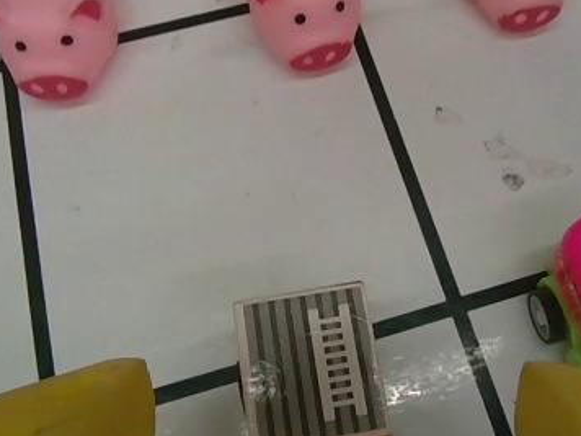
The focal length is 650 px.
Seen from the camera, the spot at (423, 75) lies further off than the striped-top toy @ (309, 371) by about 5.8cm.
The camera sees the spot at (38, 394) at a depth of 8.2cm.
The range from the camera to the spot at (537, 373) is 8.7cm.
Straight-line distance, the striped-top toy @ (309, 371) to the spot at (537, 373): 4.7cm.
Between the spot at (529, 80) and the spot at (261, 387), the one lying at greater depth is the spot at (529, 80).
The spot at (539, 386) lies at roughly 8.6cm from the camera.
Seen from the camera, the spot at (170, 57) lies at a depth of 18.5cm.
